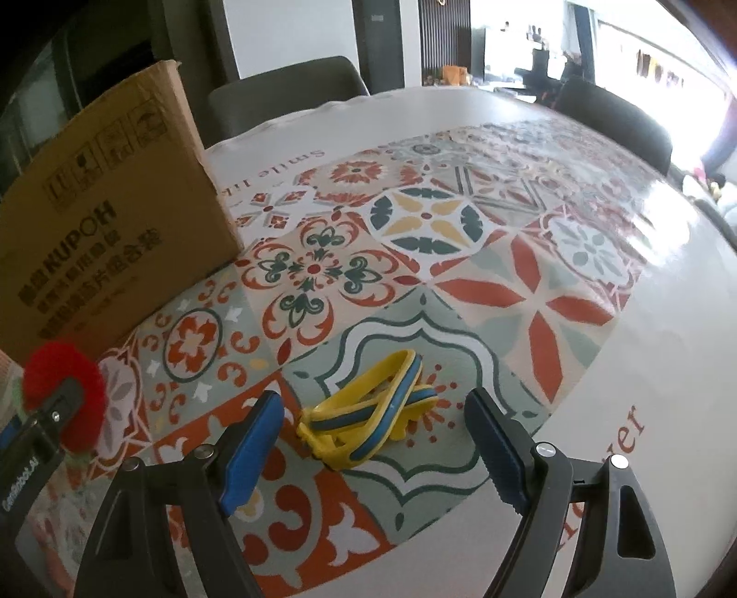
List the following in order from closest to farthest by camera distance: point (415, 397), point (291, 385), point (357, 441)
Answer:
point (357, 441)
point (415, 397)
point (291, 385)

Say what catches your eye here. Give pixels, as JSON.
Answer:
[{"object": "band", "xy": [369, 419]}]

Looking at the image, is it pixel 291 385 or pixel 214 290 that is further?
pixel 214 290

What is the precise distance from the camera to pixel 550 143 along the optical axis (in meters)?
0.30

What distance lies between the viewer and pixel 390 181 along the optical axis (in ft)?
0.76

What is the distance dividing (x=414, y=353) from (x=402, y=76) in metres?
3.11

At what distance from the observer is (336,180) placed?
0.24 m

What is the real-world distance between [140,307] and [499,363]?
0.23 meters

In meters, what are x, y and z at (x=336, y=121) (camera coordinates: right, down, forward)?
(-0.058, -0.310, 0.369)

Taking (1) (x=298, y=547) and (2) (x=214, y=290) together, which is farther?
(2) (x=214, y=290)

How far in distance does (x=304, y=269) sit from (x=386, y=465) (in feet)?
0.41

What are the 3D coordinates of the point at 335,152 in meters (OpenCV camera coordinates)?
(-0.042, -0.187, 0.284)

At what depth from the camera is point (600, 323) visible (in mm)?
135

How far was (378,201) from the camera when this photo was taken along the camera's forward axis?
0.700 feet

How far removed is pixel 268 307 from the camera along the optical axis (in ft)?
0.53

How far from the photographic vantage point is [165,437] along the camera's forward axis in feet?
0.38

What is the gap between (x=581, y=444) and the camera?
3.89 inches

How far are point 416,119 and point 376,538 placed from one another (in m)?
0.47
